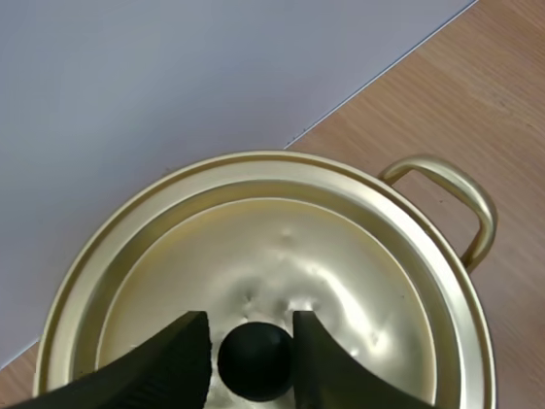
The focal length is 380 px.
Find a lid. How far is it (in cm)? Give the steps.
Pixel: (247, 237)
Endpoints: (51, 311), (476, 297)
Span in pixels = √((476 − 51)² + (311 − 297)²) = 425 px
Real span ≈ 16.1 cm
Depth = focal length × real span ÷ span in pixels = 380 × 16.1 ÷ 425 = 14.4 cm
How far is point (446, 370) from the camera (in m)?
0.14
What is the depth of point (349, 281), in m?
0.15
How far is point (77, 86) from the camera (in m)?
0.12
